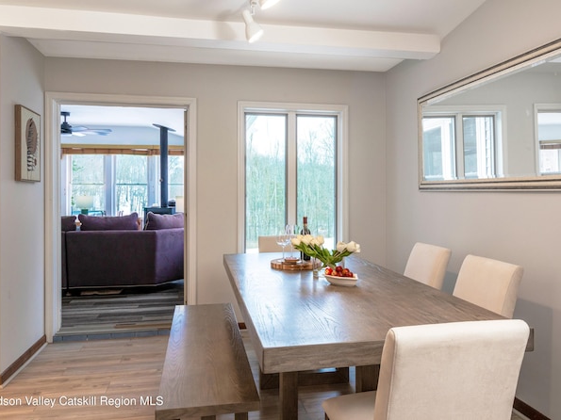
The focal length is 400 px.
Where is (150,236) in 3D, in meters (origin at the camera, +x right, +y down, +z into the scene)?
(-1.60, 0.33, 4.96)

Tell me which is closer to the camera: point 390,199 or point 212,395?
point 212,395

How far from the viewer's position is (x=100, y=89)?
3.56m

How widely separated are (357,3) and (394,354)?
236cm

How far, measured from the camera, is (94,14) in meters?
2.68

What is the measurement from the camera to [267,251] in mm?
3397

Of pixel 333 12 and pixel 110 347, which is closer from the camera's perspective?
pixel 333 12

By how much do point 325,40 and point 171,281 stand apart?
363 centimetres

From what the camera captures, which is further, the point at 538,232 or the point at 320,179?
the point at 320,179

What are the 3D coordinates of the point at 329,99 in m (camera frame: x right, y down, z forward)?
(0.48, -1.08, 3.93)

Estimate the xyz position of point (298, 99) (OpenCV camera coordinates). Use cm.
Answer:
(17, -107, 387)

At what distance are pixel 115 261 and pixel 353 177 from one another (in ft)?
9.92

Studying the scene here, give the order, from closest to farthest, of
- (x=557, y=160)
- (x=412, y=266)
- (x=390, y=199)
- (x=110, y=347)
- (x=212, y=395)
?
1. (x=212, y=395)
2. (x=557, y=160)
3. (x=412, y=266)
4. (x=110, y=347)
5. (x=390, y=199)

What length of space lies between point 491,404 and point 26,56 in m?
3.63

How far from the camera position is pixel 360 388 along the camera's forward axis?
87.2 inches

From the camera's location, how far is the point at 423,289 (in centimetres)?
196

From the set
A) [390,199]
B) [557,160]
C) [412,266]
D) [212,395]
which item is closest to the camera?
[212,395]

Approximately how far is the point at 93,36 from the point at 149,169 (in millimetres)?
6694

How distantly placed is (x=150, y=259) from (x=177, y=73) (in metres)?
2.36

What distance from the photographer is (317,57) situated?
3530 mm

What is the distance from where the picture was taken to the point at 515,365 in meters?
1.13

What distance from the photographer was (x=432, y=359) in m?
1.05

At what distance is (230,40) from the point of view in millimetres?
2855
